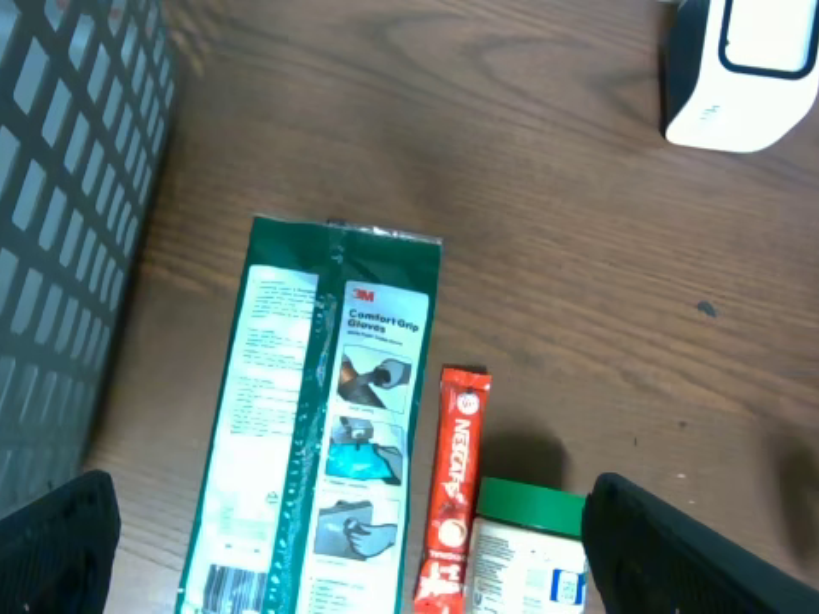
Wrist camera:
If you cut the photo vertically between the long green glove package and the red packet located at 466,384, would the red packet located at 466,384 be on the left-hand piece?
no
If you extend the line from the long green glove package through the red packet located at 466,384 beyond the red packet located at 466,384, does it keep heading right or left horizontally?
right
